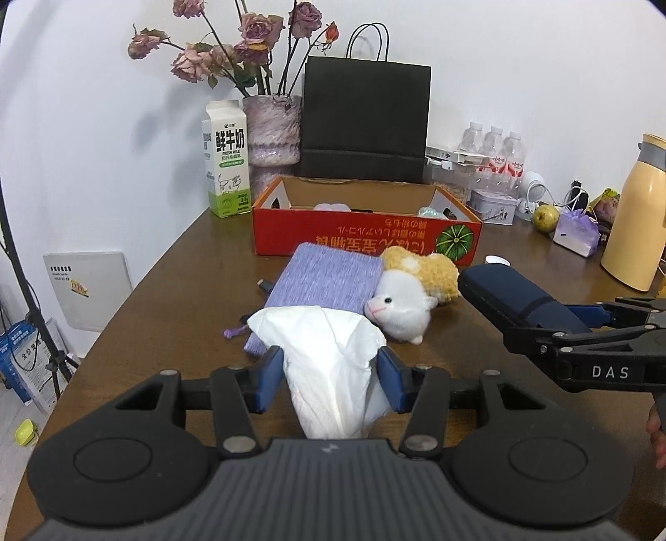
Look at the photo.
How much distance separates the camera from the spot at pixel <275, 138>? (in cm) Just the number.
55.4
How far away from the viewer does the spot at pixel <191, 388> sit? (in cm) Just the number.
9.1
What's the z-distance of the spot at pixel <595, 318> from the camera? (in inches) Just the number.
6.9
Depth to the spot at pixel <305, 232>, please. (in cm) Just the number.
41.7
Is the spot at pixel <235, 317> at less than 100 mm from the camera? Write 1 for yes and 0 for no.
0
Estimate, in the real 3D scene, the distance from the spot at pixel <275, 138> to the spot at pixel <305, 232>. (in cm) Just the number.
26.1
